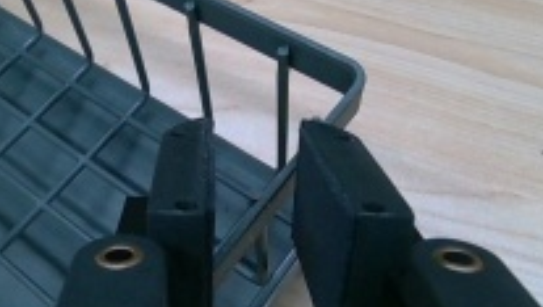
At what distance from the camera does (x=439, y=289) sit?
0.066m

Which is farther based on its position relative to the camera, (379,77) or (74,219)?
(379,77)

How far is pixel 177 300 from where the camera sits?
0.075 m

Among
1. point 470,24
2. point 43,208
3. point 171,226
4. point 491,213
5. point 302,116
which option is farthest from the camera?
point 470,24

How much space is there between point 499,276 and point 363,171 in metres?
0.024

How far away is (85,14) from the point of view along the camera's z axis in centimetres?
27.5

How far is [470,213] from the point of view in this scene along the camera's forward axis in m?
0.217

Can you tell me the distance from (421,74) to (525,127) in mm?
46

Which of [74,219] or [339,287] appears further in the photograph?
[74,219]

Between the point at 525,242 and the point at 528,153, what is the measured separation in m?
0.038

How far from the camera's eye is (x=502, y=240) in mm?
212

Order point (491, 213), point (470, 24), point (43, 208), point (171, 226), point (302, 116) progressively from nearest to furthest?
1. point (171, 226)
2. point (43, 208)
3. point (491, 213)
4. point (302, 116)
5. point (470, 24)

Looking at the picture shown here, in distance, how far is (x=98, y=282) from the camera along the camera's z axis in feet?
0.207

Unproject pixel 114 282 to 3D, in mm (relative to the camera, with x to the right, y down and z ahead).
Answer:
(-18, 15, 63)

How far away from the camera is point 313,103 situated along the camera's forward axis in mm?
245

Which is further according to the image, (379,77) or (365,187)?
(379,77)

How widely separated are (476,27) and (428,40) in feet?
0.074

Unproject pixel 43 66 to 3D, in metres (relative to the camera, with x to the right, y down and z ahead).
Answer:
(-0.090, -0.034, 0.216)

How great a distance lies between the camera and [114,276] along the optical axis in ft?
0.210

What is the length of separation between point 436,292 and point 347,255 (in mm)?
13

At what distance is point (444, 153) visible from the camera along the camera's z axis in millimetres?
231

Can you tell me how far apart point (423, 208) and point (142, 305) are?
0.173 m

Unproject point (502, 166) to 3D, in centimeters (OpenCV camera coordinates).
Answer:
(8.7, 0.5, 22.8)
